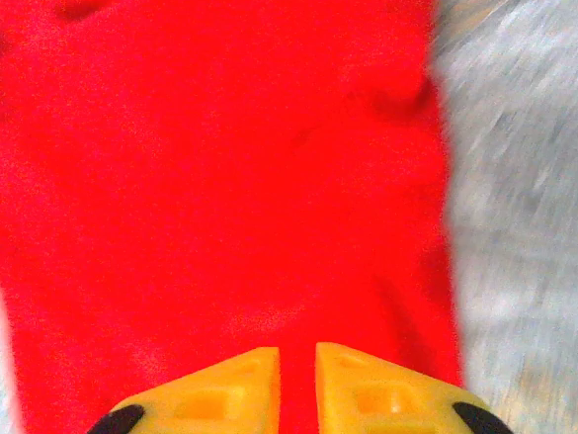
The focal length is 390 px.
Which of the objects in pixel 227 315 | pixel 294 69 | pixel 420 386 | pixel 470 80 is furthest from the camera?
pixel 227 315

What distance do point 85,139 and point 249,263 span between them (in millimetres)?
114

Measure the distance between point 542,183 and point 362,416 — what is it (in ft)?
0.23

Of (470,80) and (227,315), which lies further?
(227,315)

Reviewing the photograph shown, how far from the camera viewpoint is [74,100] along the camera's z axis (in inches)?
7.76

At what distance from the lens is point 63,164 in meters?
0.21

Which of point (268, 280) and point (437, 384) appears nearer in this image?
point (437, 384)

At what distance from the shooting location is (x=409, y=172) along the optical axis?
11.0 centimetres

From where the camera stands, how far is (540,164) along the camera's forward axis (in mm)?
91

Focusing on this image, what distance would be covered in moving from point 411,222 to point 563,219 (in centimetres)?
3.7

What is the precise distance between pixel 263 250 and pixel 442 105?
0.262 ft

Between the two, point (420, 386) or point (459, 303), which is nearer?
point (420, 386)

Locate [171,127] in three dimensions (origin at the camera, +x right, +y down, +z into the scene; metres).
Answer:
(-0.050, -0.038, 0.163)

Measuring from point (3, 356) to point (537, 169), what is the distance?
0.32m

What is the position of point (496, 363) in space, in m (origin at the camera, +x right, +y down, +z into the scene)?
(0.056, 0.039, 0.102)

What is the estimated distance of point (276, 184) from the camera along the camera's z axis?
13.9 centimetres

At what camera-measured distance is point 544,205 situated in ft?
0.30

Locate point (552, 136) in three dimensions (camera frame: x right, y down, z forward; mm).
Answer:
(62, -19, 89)

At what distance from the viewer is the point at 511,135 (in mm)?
93

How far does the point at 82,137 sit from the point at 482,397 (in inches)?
8.05

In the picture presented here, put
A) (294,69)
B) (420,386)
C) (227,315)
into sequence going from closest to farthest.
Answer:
(420,386)
(294,69)
(227,315)

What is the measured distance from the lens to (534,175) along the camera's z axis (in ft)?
0.30

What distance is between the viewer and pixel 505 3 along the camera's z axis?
3.54 inches
